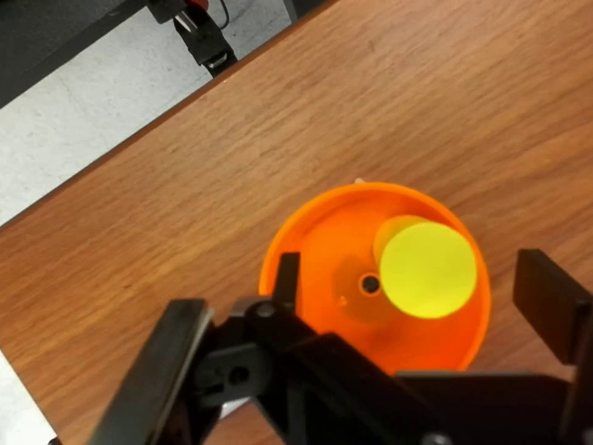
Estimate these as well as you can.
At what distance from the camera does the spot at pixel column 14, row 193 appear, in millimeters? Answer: Roughly 1026 millimeters
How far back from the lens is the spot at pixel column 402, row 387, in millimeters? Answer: Roughly 80 millimeters
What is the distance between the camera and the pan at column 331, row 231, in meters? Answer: Roughly 0.185 meters
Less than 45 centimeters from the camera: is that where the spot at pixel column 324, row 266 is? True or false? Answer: True
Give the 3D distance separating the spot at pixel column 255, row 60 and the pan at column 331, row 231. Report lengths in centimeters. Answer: Roughly 8.4 centimeters
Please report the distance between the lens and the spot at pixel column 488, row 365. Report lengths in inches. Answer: Roughly 7.9 inches
